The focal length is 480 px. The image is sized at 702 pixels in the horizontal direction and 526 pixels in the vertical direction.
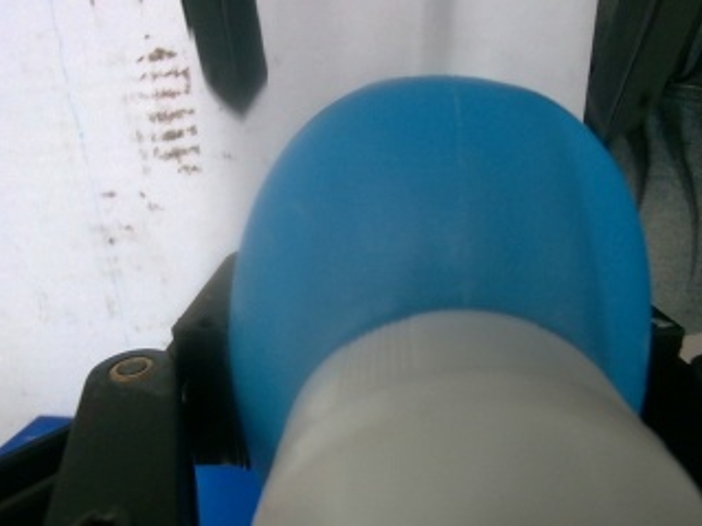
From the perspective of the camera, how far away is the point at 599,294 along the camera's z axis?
0.08m

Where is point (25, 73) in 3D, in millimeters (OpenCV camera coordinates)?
(-195, -114, 287)

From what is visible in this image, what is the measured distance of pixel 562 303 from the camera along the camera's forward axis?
0.08 metres

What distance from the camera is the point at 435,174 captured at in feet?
0.26

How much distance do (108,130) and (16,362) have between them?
20.3 cm

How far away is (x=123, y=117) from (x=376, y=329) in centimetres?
27.5

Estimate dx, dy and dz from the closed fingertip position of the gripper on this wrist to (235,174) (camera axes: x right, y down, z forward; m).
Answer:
(-0.081, -0.062, 0.178)

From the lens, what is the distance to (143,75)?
27.8 centimetres

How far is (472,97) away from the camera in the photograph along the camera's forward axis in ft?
0.27

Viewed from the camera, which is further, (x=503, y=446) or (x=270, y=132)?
(x=270, y=132)

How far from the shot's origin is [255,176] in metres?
0.29

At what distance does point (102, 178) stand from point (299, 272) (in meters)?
0.27

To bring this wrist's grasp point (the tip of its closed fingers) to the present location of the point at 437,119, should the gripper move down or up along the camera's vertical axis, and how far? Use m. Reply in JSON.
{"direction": "up", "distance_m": 0.032}

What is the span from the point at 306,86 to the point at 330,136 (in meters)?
0.20

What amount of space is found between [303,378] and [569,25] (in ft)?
0.81

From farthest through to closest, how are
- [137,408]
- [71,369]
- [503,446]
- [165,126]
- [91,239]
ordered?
[71,369], [91,239], [165,126], [137,408], [503,446]

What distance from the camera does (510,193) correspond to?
3.08 inches

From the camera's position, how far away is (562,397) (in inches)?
2.18

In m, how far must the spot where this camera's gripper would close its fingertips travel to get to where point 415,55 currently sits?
0.19

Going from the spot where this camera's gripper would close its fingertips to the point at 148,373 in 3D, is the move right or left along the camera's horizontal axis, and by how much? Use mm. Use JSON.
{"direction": "left", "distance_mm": 46}

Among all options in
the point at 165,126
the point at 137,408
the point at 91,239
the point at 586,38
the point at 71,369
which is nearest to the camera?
the point at 137,408

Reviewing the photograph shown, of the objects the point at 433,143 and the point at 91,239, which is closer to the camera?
the point at 433,143

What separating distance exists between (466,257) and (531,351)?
19mm

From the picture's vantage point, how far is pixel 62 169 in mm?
305

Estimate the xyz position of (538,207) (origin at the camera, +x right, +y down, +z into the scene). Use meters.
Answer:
(0.031, -0.009, 0.078)

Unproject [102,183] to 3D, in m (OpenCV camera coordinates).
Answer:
(-0.159, -0.051, 0.305)

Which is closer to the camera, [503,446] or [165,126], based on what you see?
[503,446]
